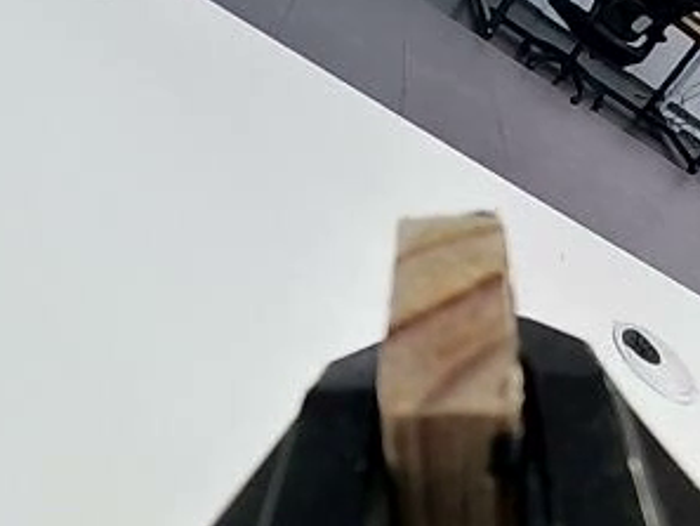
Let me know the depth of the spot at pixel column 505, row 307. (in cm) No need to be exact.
Depth: 7 cm.
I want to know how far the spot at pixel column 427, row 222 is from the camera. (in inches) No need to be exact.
It's 3 in away.
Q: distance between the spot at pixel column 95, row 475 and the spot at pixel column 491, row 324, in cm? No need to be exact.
Looks like 17 cm.
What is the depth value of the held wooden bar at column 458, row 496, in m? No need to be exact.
Maybe 0.07 m.
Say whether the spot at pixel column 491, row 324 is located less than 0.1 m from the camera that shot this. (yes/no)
Yes.
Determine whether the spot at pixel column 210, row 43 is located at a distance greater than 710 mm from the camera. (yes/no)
No.
